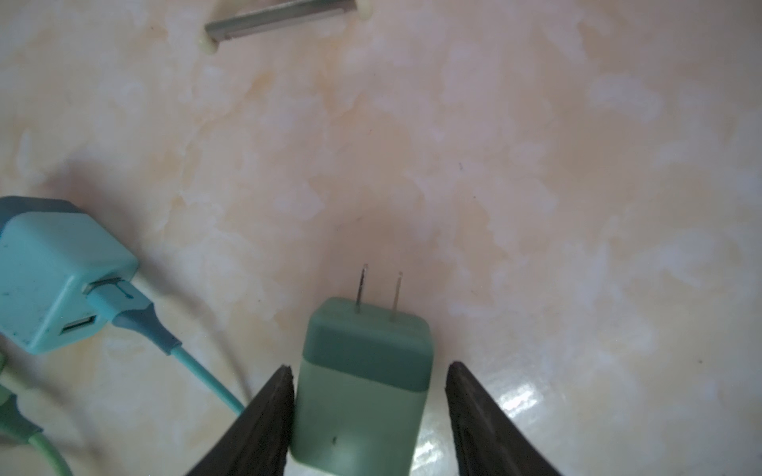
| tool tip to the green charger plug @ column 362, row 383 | 1.6 centimetres |
